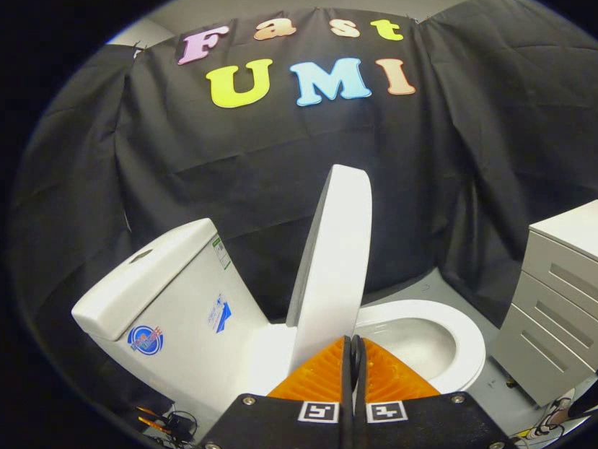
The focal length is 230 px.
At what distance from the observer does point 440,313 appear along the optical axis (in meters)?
0.424

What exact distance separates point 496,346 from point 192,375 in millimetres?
911

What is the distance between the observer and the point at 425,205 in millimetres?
1153

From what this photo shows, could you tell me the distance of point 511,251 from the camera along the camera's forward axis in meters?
0.787

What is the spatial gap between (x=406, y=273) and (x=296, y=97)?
1.312 m

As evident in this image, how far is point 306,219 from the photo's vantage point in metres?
1.136

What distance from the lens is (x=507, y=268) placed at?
0.805m

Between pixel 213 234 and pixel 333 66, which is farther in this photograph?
pixel 333 66

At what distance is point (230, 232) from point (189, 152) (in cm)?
48.7

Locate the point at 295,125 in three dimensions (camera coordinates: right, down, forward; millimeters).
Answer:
(-43, -528, 1007)

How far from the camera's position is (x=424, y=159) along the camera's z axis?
106.7 cm

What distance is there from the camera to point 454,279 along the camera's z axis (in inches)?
44.65

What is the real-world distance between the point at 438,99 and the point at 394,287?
1326 millimetres

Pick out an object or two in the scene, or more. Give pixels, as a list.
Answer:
- white plastic toilet lid (333,260)

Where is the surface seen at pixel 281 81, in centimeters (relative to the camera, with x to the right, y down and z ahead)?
(-14.3, -80.3, 93.7)

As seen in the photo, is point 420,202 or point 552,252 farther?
point 420,202

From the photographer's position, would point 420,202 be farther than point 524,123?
Yes

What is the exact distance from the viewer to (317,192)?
1106 mm
